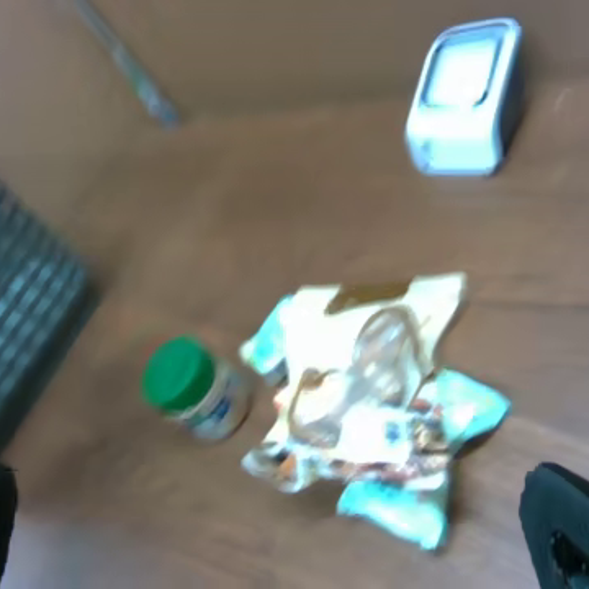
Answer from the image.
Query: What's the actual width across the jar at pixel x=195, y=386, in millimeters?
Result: approximately 66 mm
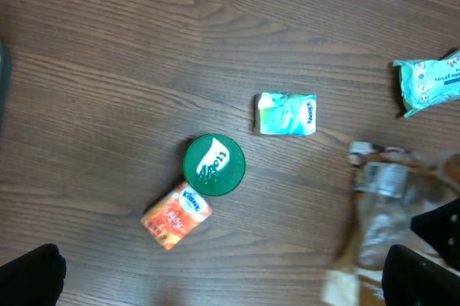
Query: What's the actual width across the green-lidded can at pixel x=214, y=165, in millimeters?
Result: approximately 63 mm
